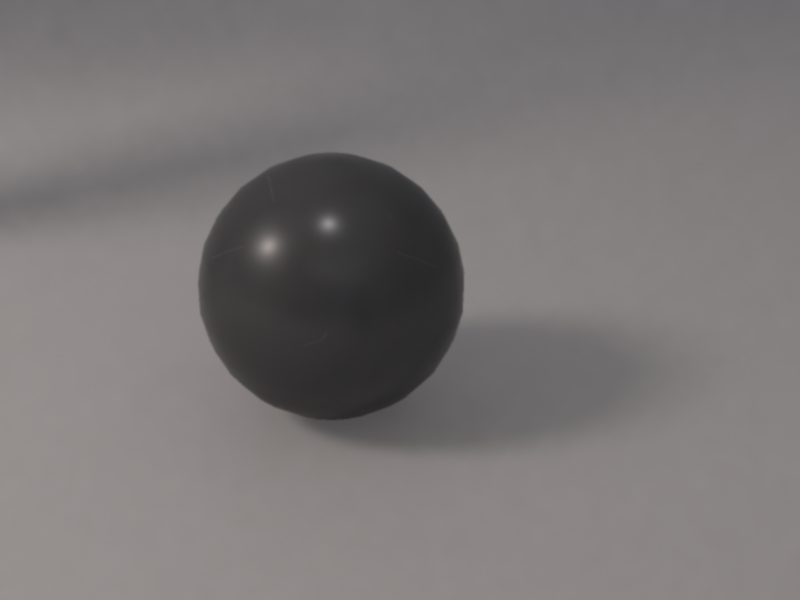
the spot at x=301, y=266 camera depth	22.4 cm.
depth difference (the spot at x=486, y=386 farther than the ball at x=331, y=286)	5.6 cm.
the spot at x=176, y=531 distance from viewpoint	21.9 cm.
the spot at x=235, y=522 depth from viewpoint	22.3 cm.
